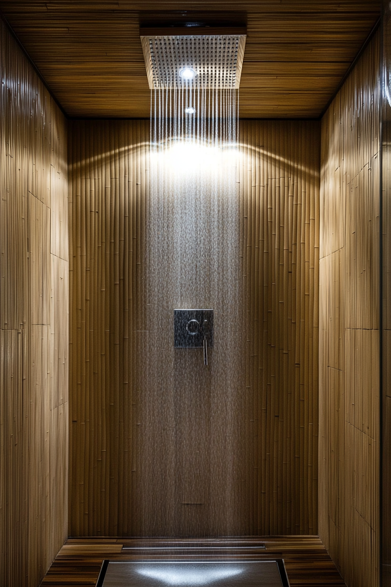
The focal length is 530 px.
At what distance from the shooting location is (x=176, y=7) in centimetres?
235

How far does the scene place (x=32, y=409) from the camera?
2.76 m

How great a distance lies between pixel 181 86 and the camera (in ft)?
10.0

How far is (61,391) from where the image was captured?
3.36 m

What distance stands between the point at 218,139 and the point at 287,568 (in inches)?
107

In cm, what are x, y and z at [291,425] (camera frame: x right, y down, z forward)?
(65, 89, 354)

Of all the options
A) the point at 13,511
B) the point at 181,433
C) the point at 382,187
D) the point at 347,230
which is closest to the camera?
the point at 382,187

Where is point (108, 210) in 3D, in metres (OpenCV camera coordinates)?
(-0.59, -0.57, 3.59)

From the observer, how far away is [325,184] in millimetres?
3471

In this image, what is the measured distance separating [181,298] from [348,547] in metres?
1.77

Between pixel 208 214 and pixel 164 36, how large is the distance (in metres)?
1.26

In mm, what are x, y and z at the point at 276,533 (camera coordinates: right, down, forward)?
(538, 1600, 3512)

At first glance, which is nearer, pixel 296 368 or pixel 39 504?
pixel 39 504

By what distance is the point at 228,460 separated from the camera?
3.51 m

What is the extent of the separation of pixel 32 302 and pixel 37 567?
1430 millimetres

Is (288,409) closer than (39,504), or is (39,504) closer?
(39,504)

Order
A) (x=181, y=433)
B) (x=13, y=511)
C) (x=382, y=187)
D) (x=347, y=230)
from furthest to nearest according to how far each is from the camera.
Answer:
(x=181, y=433) → (x=347, y=230) → (x=13, y=511) → (x=382, y=187)

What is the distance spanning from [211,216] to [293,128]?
2.76 feet

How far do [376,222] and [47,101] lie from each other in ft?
6.60

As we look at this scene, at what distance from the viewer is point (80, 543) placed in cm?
341

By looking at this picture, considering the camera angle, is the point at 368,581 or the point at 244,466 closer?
the point at 368,581

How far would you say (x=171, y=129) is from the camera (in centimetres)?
357

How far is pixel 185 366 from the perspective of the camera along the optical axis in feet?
11.5
